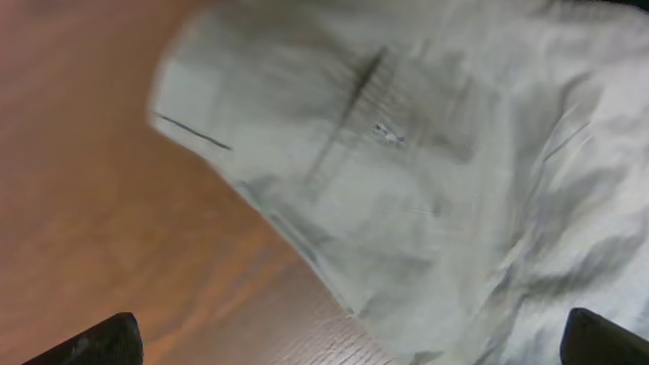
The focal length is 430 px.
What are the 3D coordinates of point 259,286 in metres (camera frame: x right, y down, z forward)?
(-0.046, 0.075, 0.313)

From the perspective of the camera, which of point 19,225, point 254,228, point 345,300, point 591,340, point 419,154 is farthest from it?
point 19,225

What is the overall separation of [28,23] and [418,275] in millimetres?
339

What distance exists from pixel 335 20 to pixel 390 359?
0.233 meters

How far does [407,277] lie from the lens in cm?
25.7

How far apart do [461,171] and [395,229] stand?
0.052 meters

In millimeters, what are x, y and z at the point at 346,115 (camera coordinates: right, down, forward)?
(13, -38, 243)

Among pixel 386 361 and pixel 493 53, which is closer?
pixel 493 53

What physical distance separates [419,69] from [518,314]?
16.5 cm

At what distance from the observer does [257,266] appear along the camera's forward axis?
31.3cm

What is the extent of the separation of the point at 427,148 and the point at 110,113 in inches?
9.27

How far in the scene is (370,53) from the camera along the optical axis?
0.264 meters

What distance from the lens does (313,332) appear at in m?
0.308

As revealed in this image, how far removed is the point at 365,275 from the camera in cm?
27.2

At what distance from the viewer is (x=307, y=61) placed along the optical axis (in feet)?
0.828

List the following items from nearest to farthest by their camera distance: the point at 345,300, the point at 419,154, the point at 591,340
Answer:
the point at 591,340
the point at 419,154
the point at 345,300

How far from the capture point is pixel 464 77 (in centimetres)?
25.8

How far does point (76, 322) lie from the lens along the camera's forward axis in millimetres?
330

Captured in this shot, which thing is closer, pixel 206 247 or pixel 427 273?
pixel 427 273

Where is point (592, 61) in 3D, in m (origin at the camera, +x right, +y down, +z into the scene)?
(0.155, -0.070, 0.239)

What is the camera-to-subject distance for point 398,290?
0.860ft

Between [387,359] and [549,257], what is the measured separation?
0.131 meters

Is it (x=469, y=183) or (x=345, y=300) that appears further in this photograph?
(x=345, y=300)
